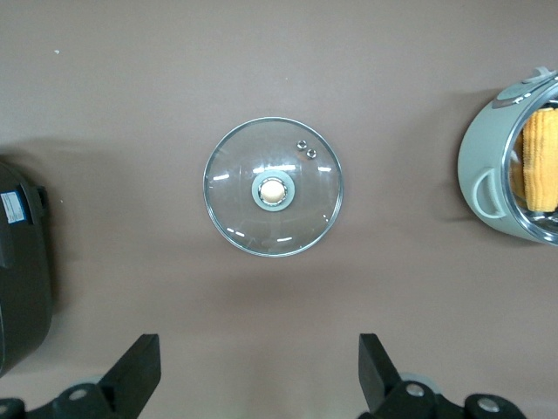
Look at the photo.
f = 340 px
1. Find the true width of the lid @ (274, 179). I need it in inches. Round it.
It measures about 9 inches.
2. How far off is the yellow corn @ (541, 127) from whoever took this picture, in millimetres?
484 millimetres or so.
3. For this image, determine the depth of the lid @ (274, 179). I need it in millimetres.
Depth: 549 millimetres.
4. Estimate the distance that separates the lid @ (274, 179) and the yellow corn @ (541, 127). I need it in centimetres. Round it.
About 40 centimetres, straight-line.
